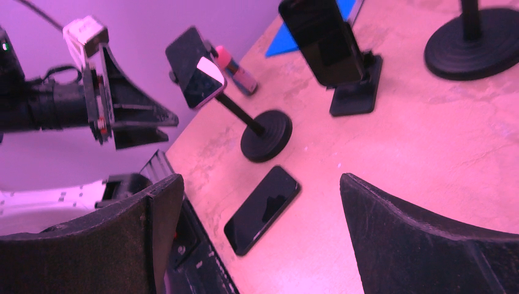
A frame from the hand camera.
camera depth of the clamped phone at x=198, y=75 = 40 cm
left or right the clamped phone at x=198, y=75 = Left
